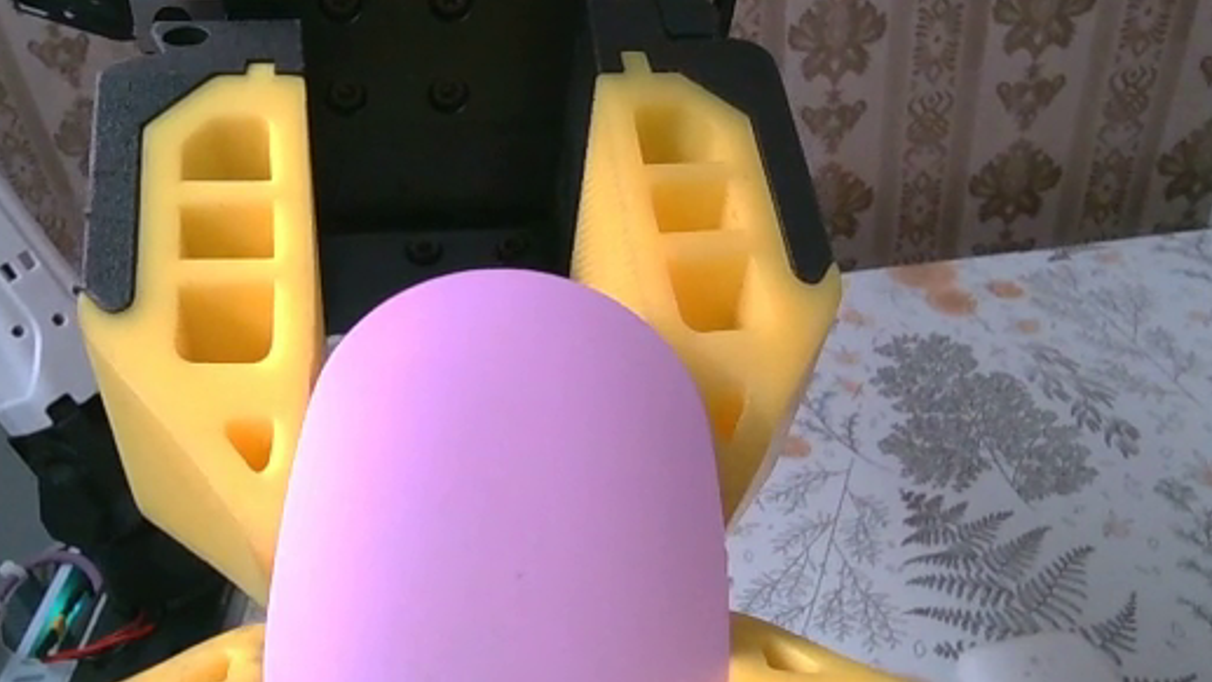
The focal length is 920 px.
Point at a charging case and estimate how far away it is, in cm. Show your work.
Location: (507, 596)
Endpoints: (273, 580), (725, 580)
Apparent size = 725 - 273 = 452 px
Actual size ≈ 3.9 cm
Distance = focal length · actual size / apparent size = 920 · 3.9 / 452 = 7.9 cm
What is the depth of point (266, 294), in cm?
10.3
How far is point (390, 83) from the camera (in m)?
0.140
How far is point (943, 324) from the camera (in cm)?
60.8
